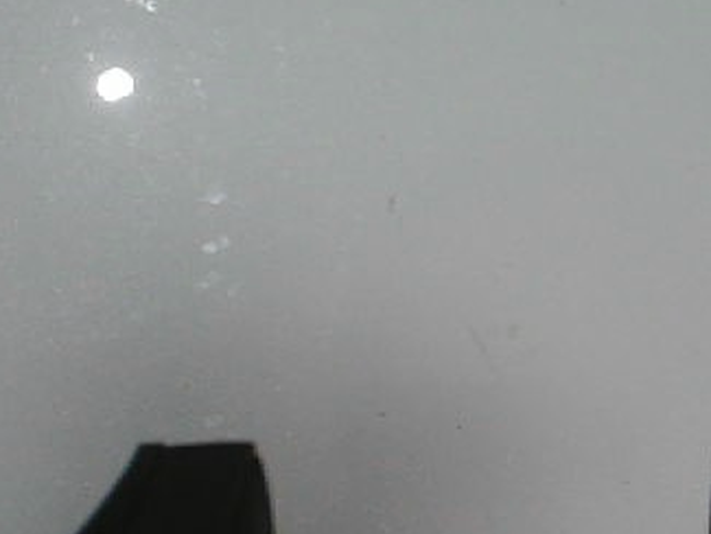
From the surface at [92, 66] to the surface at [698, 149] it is 22 cm.
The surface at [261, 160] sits 38 cm from the camera.
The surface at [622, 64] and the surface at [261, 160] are 14 cm apart.
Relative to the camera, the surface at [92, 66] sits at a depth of 40 cm.
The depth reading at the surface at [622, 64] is 39 cm.
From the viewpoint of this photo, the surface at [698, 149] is 38 cm away.
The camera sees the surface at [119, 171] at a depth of 38 cm.
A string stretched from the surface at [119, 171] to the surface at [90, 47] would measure 5 cm.
